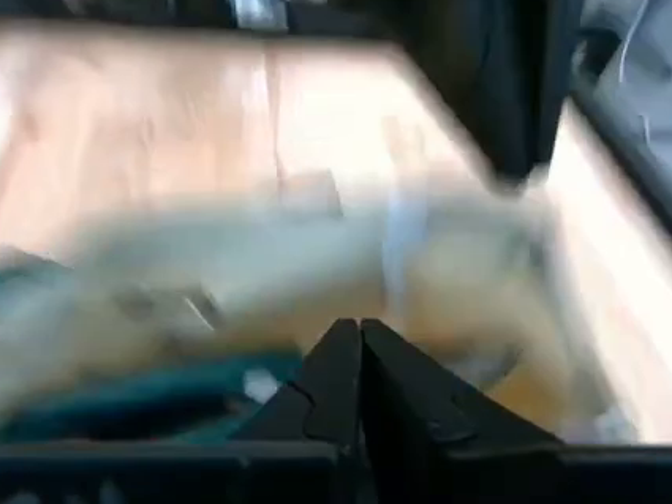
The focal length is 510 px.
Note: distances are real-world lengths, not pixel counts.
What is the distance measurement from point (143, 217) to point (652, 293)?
32.9cm

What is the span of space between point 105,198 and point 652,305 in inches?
13.92

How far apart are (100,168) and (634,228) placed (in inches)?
14.81

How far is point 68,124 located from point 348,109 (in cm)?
20.9

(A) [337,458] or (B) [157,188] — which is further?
(B) [157,188]

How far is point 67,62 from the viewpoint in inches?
15.20

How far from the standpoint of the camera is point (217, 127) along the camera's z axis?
371 millimetres

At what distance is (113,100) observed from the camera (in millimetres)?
369

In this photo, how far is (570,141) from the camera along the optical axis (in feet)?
1.440

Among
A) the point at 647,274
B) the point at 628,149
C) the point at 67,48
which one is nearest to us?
the point at 647,274

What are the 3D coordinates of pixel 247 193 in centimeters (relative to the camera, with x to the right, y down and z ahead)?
(-5.9, -3.9, 33.6)

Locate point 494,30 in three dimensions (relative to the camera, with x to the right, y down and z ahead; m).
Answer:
(0.036, -0.050, 0.118)

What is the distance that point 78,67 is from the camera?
386 mm

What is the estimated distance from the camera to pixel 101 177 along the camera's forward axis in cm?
32.1

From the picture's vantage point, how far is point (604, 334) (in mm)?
317

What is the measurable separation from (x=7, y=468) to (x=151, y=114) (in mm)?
370

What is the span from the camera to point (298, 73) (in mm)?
431

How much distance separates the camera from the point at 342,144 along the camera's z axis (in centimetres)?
38.3

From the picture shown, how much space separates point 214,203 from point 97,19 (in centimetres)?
23.7

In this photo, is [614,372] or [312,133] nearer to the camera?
[614,372]

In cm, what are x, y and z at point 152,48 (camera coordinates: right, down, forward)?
(-15.3, -17.0, 41.7)

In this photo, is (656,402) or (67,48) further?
(67,48)

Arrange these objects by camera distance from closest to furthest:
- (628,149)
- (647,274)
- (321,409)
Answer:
(321,409), (647,274), (628,149)
